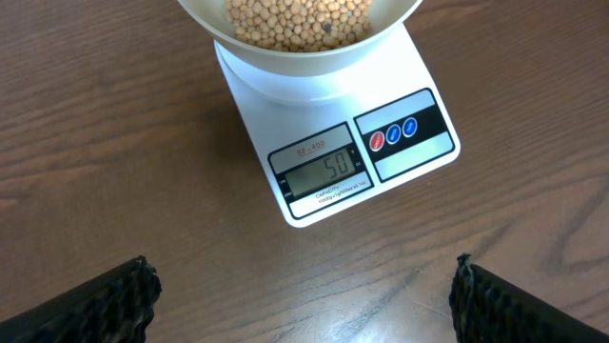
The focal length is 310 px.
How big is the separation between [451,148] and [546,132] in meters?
0.096

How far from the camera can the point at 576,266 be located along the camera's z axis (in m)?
0.249

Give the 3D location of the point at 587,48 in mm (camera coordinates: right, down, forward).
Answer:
(255, -113, 279)

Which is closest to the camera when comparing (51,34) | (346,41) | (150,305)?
(150,305)

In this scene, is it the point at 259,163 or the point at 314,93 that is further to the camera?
the point at 259,163

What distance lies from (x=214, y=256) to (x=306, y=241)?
0.075 m

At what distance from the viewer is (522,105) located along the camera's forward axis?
270mm

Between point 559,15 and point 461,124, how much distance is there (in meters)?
0.145

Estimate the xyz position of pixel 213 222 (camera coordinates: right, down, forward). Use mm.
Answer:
(-76, 41, 251)

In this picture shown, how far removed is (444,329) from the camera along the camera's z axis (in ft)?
0.794

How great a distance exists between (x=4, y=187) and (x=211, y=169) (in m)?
0.170

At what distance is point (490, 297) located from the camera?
0.077m

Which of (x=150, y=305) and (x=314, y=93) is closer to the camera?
(x=150, y=305)

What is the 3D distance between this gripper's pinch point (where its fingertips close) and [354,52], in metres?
0.129

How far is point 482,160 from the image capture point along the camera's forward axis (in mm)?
262

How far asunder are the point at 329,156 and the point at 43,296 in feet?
0.818

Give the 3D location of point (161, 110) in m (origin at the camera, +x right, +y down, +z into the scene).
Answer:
(-0.125, -0.053, 0.263)

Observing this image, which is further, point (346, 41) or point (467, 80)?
point (467, 80)

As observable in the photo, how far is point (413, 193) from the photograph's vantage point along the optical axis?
25.7cm

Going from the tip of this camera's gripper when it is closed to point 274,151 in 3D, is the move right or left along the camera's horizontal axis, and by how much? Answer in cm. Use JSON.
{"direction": "left", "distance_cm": 2.4}

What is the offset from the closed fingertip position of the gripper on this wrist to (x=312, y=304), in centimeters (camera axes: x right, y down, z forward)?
(0.5, 7.1, 14.8)

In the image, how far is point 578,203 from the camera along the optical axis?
25.7 centimetres

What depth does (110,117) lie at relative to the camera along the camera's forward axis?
261mm

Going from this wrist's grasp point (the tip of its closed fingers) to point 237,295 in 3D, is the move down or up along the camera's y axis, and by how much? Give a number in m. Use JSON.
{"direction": "down", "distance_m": 0.064}

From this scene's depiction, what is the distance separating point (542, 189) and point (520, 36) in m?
0.140

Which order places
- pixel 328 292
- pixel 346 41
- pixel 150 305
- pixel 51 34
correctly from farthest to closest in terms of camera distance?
pixel 51 34 → pixel 328 292 → pixel 346 41 → pixel 150 305

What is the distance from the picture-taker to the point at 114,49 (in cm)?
27.0
